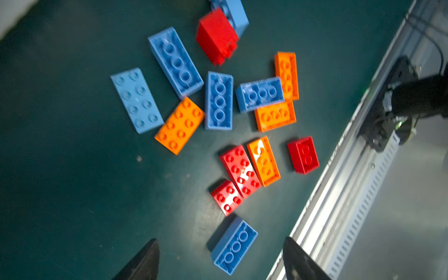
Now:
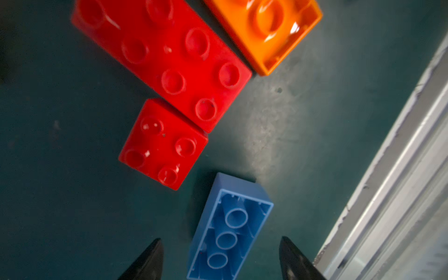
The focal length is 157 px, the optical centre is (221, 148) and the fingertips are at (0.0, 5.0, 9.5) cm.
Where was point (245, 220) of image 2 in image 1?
[246, 238]
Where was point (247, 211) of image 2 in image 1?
[247, 233]
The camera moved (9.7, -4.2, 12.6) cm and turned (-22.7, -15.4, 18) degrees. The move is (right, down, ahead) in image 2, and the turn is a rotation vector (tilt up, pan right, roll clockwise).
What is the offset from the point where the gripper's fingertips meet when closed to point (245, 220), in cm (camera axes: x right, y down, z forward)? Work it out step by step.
Match in image 1: (246, 238)
Lens distortion: small, but non-square pixels can throw off triangulation
Depth ≈ 9.0 cm
Right of the camera ≈ 1.4 cm
Down from the camera ≈ 3.9 cm
Offset = (right, down, depth) - fingertips = (1.4, 3.9, 9.0) - (0.0, 5.0, 9.5) = (1.4, -1.1, -0.5) cm
Between the fingers? maybe
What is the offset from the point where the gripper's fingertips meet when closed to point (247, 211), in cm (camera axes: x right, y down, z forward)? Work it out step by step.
Match in image 1: (247, 233)
Lens distortion: small, but non-square pixels can throw off triangulation
Depth ≈ 9.9 cm
Right of the camera ≈ 1.6 cm
Down from the camera ≈ 3.7 cm
Offset = (right, down, depth) - fingertips = (1.6, 3.7, 9.9) - (0.0, 5.0, 9.5) = (1.6, -1.3, 0.4) cm
Between the fingers? maybe
